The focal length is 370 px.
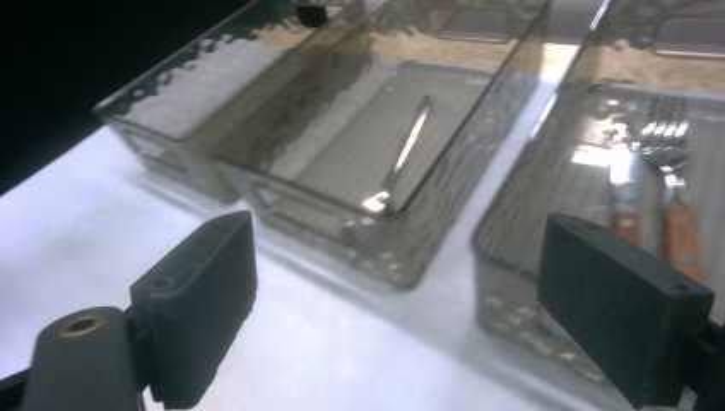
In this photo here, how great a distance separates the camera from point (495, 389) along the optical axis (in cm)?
19.3

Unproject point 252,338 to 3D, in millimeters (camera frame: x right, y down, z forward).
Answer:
(-72, 87, 244)

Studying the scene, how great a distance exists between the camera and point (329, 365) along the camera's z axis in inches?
8.70

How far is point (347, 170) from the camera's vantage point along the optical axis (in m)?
0.328

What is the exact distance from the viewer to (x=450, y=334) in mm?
217

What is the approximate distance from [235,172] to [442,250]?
151 millimetres

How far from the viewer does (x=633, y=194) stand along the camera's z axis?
246mm

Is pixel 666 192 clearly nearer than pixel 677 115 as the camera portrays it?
Yes

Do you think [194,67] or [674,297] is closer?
[674,297]

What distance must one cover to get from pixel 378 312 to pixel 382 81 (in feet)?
0.858

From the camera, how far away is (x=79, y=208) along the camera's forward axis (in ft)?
1.256

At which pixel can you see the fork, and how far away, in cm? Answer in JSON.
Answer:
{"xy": [676, 161], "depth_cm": 25.8}

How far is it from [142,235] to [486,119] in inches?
12.06

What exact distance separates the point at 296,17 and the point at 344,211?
384 millimetres

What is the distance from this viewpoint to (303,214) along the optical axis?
25.6 centimetres

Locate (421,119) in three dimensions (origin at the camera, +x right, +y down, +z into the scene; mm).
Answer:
(56, -82, 352)

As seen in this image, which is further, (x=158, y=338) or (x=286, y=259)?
(x=286, y=259)

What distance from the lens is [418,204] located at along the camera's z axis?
19.7 cm
